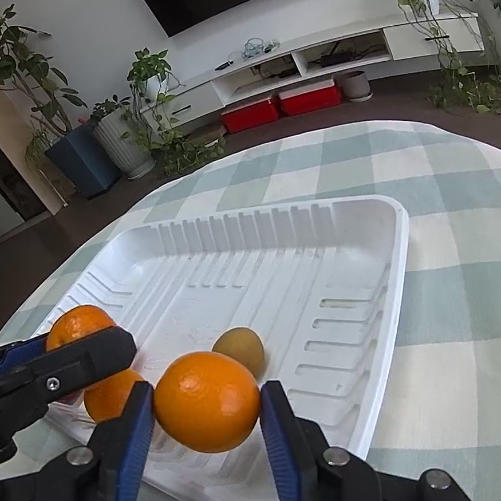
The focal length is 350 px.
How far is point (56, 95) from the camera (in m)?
2.134
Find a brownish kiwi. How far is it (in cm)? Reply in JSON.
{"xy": [240, 348], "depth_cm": 17.8}
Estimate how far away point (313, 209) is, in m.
0.227
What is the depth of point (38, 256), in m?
2.357
